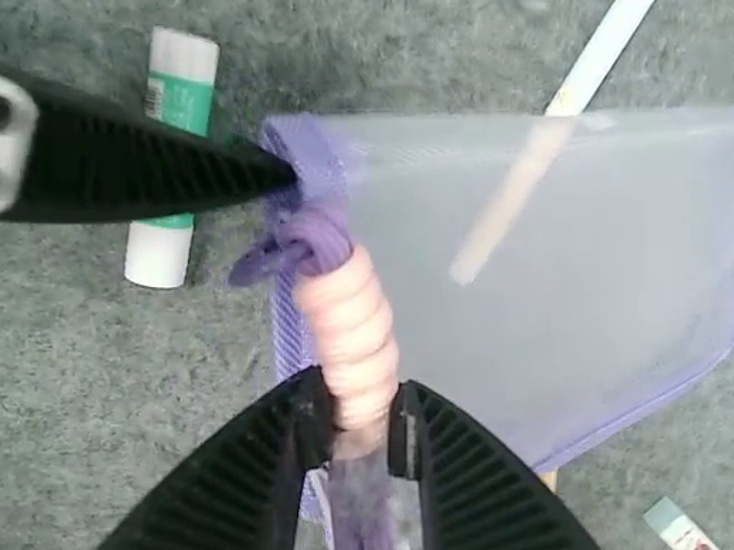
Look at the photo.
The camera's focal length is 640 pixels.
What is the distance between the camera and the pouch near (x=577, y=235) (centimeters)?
22.3 centimeters

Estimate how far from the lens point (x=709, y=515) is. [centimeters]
30.7 centimeters

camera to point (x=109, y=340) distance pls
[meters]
0.238 meters

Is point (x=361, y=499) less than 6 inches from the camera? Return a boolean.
true

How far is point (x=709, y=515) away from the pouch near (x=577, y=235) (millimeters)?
185 millimeters

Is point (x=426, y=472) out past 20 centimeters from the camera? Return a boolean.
false

